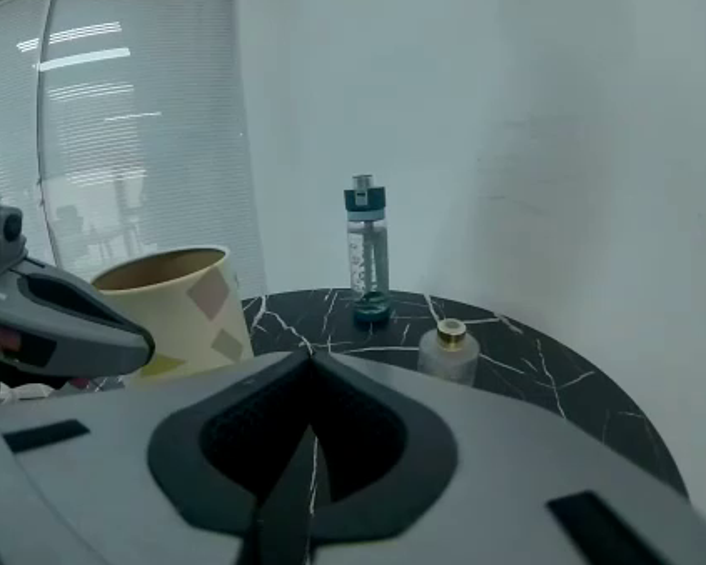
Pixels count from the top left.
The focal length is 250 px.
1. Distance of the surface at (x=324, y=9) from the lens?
633 mm
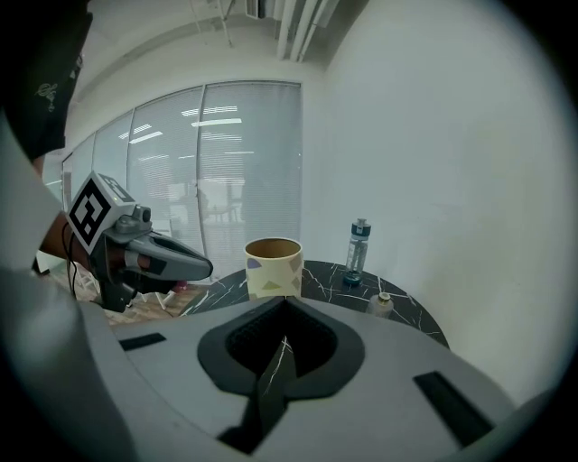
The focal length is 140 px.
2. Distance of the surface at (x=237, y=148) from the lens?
1238 mm
